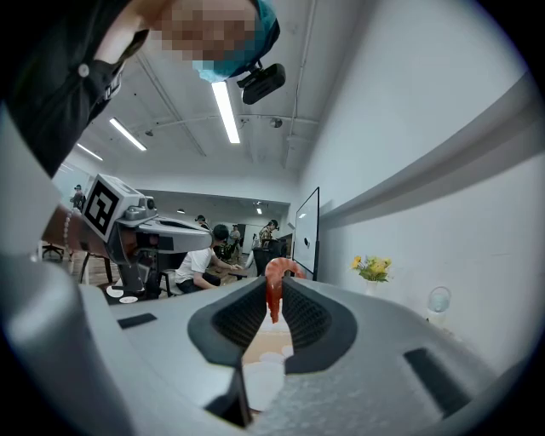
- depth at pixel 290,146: 2.56 m
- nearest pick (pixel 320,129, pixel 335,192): pixel 335,192
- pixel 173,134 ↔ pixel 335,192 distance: 4.10 m
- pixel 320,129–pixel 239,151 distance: 2.29 m
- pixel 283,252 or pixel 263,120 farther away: pixel 263,120
